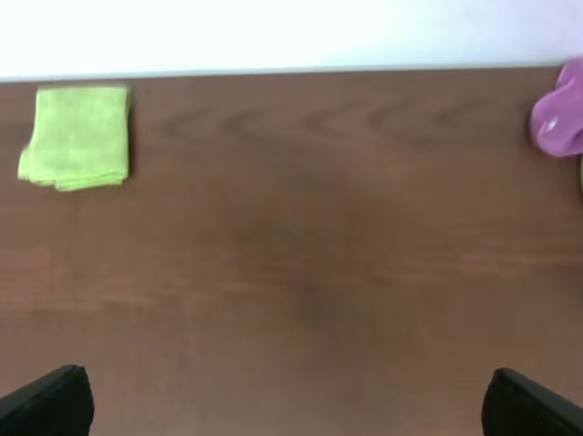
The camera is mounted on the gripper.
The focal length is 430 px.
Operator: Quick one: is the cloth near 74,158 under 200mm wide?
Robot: Yep
